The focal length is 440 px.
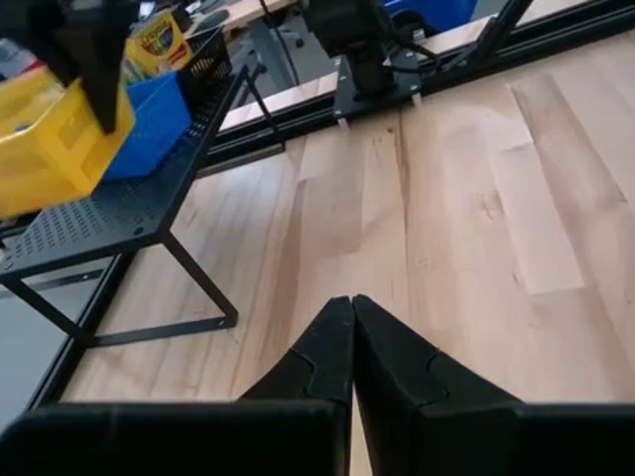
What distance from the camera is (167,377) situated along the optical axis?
0.43 m

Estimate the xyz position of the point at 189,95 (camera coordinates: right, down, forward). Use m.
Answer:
(-0.143, -0.159, 0.493)

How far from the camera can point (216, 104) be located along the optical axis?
506mm

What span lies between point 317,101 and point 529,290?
1.491ft

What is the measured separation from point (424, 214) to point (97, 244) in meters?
0.31

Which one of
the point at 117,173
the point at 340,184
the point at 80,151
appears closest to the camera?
the point at 80,151

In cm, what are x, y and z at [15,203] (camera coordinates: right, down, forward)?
(-19.6, -2.3, 28.2)

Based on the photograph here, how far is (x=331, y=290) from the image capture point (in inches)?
16.73

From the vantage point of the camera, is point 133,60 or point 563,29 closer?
point 133,60

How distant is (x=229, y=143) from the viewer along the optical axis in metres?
0.71

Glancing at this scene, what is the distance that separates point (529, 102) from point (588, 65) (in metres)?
0.08

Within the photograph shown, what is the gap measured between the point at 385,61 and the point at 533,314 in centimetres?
41.0

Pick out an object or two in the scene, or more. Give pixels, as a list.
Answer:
- black mesh rack (106,227)

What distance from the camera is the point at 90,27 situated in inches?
9.84

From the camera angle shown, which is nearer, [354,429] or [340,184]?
[354,429]

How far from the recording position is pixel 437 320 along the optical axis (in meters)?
0.35

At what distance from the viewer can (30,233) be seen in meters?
0.46

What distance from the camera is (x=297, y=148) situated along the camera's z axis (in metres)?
0.65
